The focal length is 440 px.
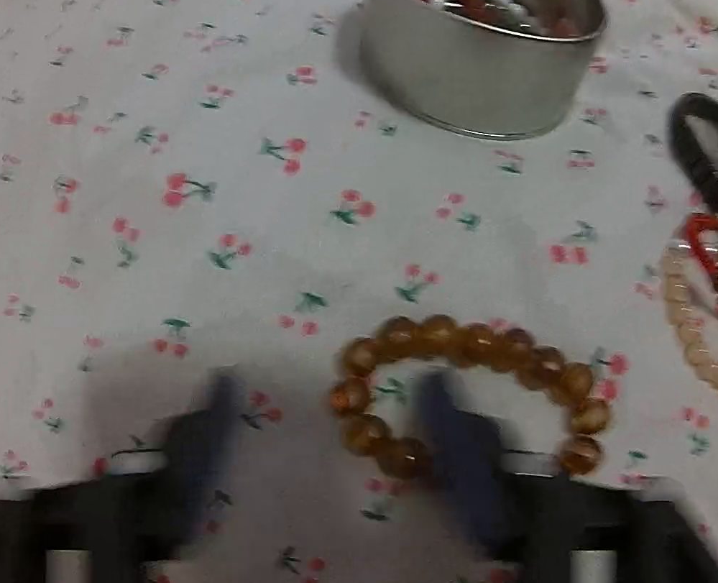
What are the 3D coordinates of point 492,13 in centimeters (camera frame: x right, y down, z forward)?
(6.6, -13.0, 17.3)

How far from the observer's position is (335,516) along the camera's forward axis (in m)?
0.112

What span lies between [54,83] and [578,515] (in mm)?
248

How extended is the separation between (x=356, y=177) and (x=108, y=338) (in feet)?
0.322

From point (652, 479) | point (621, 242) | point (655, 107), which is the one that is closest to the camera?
point (652, 479)

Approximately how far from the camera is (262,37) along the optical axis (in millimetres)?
169

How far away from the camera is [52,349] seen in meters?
0.127

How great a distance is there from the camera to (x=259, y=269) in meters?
0.132

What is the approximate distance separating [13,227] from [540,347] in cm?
20.1

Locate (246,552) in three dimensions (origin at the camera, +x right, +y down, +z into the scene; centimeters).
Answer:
(-3.0, 7.4, 10.7)

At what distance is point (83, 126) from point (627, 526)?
22.1 centimetres

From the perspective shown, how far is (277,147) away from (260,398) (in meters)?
0.084

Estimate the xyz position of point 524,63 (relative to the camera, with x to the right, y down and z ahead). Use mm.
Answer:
(55, -73, 123)

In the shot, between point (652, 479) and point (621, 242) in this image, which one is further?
point (621, 242)

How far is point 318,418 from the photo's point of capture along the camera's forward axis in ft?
0.398

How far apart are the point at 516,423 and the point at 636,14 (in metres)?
0.231

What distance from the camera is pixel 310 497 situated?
0.374ft

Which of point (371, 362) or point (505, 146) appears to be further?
point (505, 146)

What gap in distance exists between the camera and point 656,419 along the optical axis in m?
0.117

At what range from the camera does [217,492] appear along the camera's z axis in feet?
0.372

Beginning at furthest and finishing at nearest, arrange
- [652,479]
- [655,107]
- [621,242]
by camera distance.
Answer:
[655,107] > [621,242] > [652,479]

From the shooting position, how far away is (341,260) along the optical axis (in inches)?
5.22
